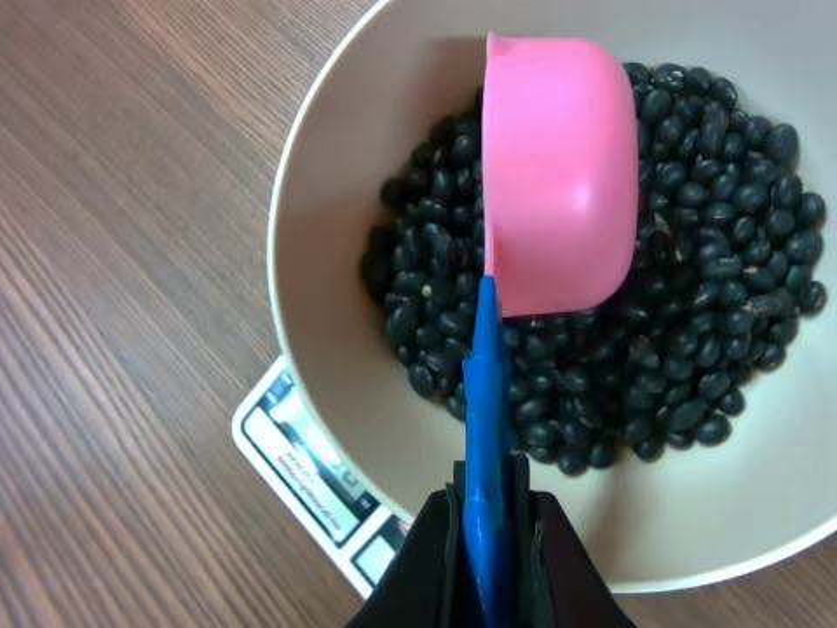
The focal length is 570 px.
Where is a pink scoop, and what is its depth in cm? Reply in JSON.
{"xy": [558, 98], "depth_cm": 13.2}
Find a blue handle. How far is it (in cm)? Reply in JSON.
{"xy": [485, 367], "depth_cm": 9.4}
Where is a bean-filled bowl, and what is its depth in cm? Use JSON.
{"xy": [736, 400], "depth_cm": 17.2}
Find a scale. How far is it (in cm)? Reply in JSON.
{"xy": [353, 525], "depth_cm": 22.1}
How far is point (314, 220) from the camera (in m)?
0.162
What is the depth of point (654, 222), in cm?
17.8
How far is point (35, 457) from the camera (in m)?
0.275
